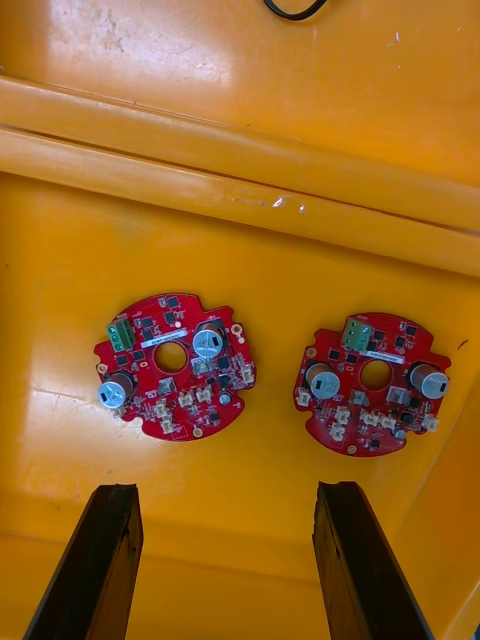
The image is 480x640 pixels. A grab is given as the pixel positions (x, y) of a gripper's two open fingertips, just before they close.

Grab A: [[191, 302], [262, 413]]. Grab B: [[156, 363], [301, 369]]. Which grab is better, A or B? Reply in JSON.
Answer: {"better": "A", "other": "slips"}

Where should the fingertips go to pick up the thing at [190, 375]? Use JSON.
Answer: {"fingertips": [[206, 300], [249, 424]]}

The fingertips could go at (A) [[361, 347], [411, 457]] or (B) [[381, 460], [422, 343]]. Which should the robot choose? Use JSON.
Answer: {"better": "B", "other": "slips"}

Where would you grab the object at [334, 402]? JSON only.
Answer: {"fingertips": [[354, 459], [425, 344]]}

